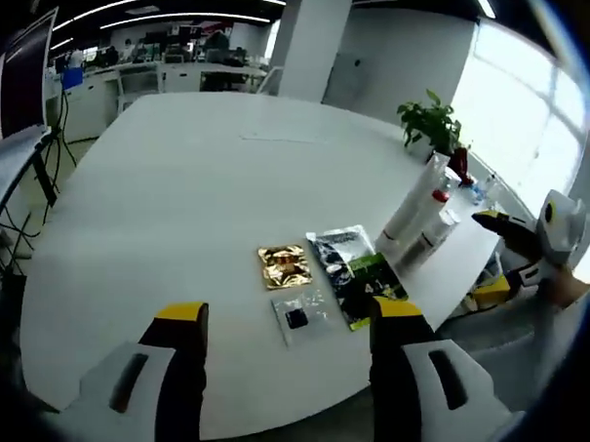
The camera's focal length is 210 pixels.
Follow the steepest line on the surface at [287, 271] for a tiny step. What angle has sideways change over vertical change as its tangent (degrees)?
90
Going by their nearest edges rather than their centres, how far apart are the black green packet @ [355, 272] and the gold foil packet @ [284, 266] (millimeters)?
19
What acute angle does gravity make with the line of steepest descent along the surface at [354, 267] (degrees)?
89
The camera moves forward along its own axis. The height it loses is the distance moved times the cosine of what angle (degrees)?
47
